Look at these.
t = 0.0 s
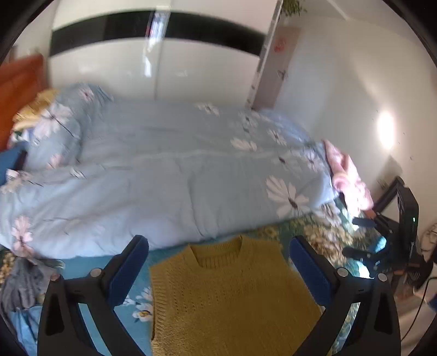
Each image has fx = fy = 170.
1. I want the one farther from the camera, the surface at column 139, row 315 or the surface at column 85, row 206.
the surface at column 85, row 206
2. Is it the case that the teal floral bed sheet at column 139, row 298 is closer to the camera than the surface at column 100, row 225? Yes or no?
yes
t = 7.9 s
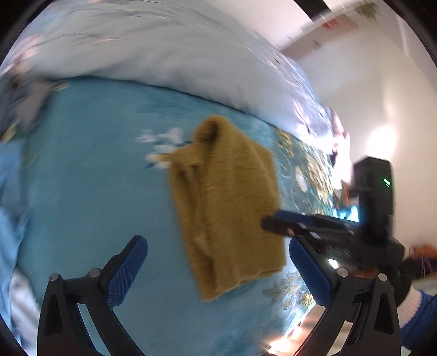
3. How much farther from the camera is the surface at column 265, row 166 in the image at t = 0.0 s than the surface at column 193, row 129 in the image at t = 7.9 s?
34.6 centimeters
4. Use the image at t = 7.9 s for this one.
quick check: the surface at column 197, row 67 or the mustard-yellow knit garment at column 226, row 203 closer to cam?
the mustard-yellow knit garment at column 226, row 203
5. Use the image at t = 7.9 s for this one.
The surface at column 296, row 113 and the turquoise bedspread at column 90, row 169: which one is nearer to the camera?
the turquoise bedspread at column 90, row 169
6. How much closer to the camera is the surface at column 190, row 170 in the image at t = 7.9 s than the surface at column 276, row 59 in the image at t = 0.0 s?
145.9 centimeters
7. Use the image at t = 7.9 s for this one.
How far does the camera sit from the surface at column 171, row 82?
28.4 centimeters
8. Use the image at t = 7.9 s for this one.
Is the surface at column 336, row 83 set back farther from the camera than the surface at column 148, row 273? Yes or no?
yes
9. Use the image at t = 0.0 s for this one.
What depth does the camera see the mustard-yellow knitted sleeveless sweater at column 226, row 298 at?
32.6 centimeters
